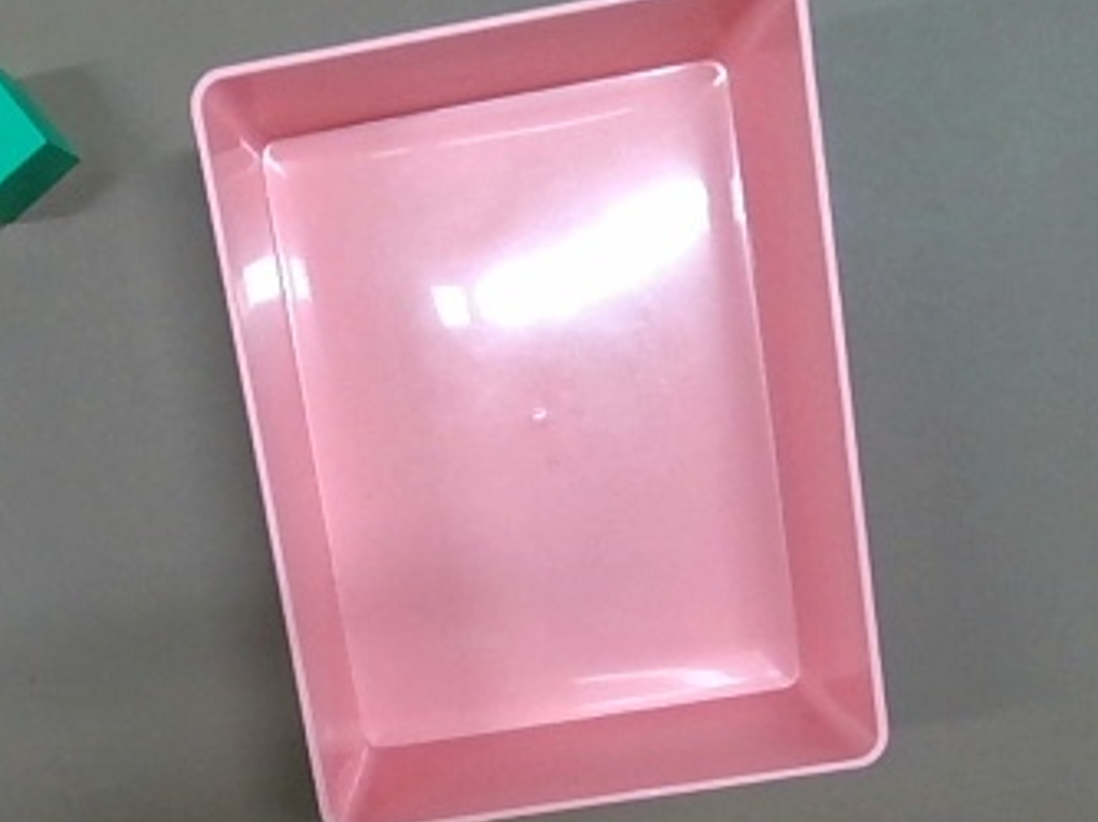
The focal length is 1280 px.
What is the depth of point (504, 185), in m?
0.590
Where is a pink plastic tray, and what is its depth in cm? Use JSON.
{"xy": [524, 248], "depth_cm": 59.5}
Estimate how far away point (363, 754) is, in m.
0.629
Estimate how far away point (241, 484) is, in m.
0.622
